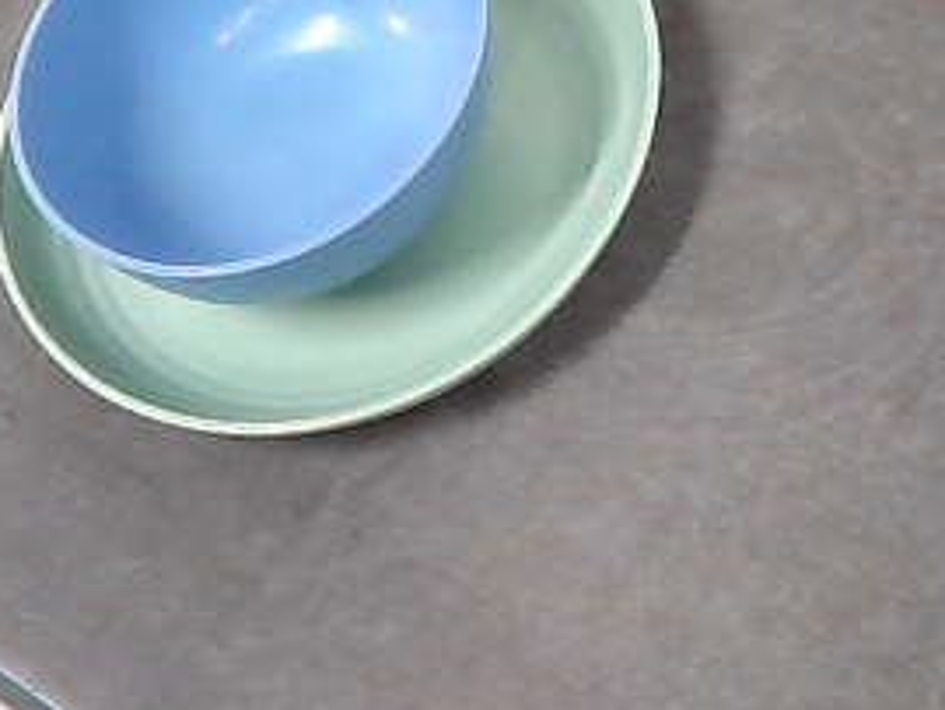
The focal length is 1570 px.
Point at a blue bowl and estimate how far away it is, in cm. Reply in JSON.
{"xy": [253, 61], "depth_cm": 46.9}
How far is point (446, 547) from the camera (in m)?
0.408
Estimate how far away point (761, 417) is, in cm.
39.7
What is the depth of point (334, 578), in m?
0.413
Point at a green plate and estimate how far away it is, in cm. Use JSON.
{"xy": [572, 78], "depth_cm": 44.3}
